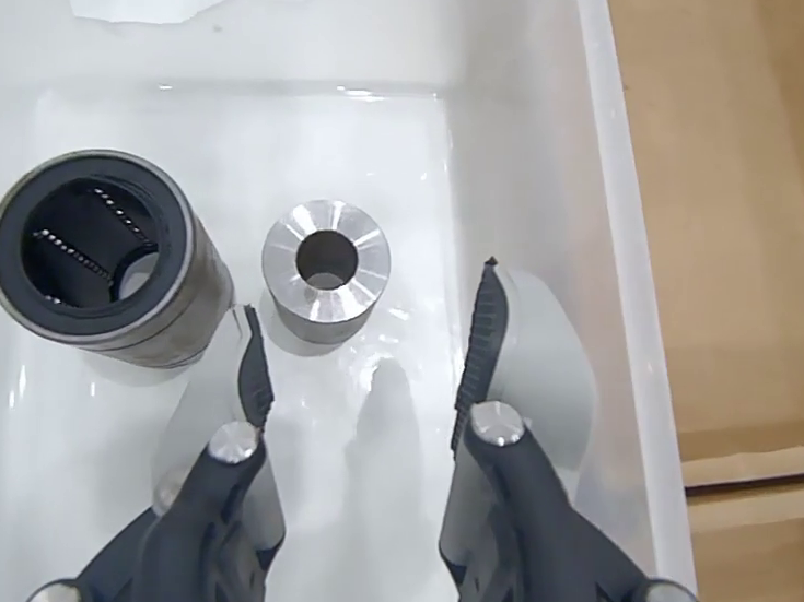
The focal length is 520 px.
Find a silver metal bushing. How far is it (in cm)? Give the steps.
Pixel: (326, 263)
Endpoints: (267, 236), (375, 301)
Size in pixels = sqrt((375 - 267)^2 + (301 - 236)^2) = 126 px
Physical size: about 3.8 cm
Depth = focal length * physical size / size in pixels = 520 * 3.8 / 126 = 15.7 cm
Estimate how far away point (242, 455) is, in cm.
8.6
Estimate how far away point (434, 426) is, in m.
0.20
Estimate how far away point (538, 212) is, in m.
0.15
